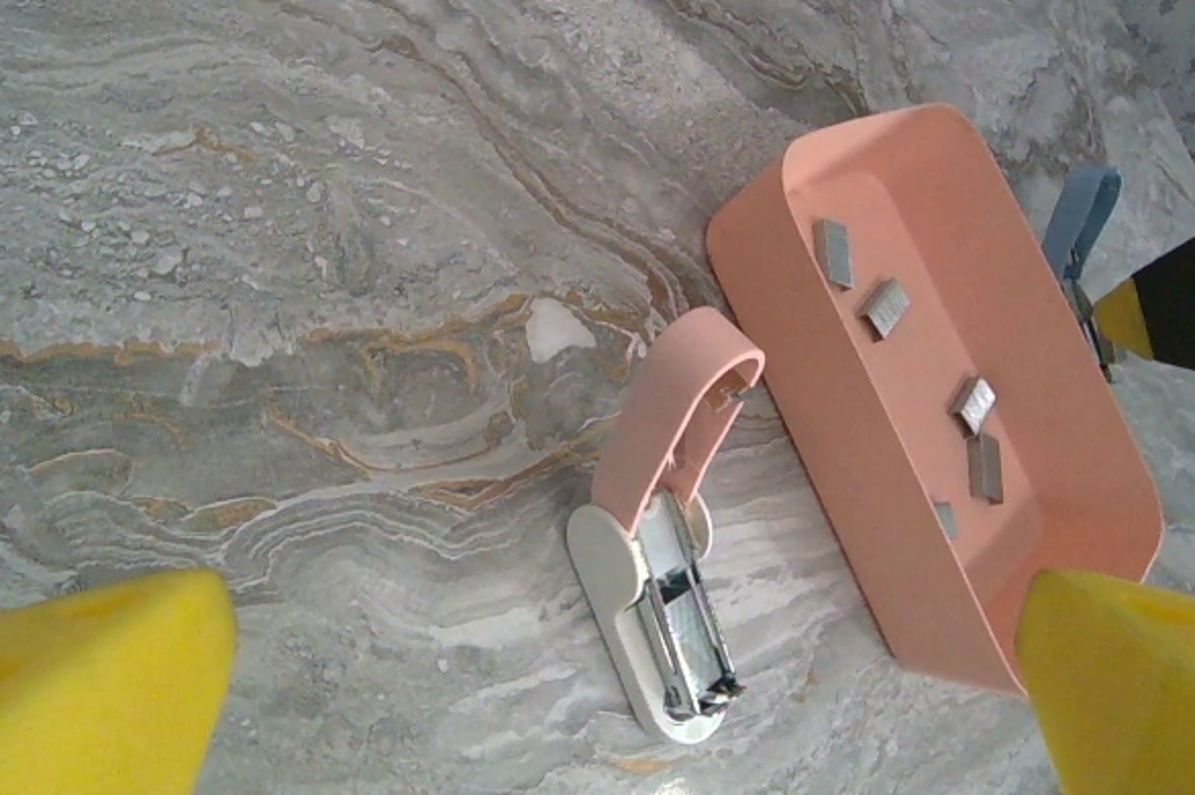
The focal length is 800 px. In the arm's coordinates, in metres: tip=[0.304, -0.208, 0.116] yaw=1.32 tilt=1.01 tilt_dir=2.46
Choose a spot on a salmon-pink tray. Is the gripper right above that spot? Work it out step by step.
Salmon-pink tray: at (828, 416)
Spot straight below the gripper: (365, 645)
Offset right in the image ~ 0.125 m
Offset up in the image ~ 0.066 m
Image right, in the arm's axes = (cos(yaw), sin(yaw)) = (cos(1.32), sin(1.32)) = (0.248, 0.969)
Image up, in the arm's axes = (-sin(yaw), cos(yaw)) = (-0.969, 0.248)
Move = offset right * image right + offset up * image up = 0.125 * (0.248, 0.969) + 0.066 * (-0.969, 0.248) = (-0.033, 0.137) m
New position = tip + move = (0.304, -0.208) + (-0.033, 0.137) = (0.271, -0.071) m
Length of the move = sqrt((-0.033)**2 + 0.137**2) = 0.141 m
Lined up (within 0.02 m)? 0.141 >= 0.02, so no
